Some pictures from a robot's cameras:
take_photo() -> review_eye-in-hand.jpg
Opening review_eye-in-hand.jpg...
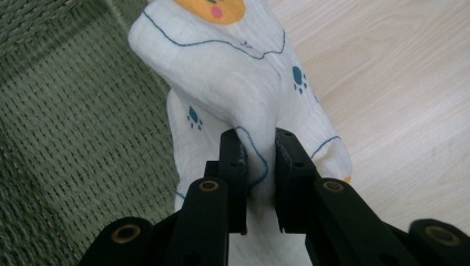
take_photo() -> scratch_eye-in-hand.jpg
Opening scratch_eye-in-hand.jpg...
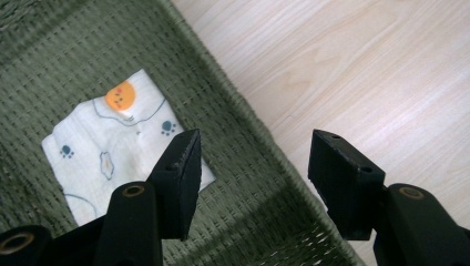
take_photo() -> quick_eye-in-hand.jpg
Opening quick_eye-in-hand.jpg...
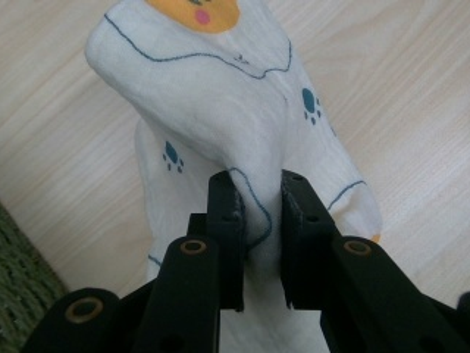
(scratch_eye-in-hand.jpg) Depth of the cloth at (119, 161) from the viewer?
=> I'd estimate 24.4 centimeters.
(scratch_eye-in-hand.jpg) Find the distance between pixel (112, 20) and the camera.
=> Close to 26.7 centimeters.
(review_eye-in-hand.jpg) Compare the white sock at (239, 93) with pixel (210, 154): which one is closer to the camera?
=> The white sock at (239, 93) is nearer the lens.
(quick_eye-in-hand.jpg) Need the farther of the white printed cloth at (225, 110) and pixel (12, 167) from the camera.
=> Farther: pixel (12, 167)
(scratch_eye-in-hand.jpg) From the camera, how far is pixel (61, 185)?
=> Its depth is about 25.7 centimeters.
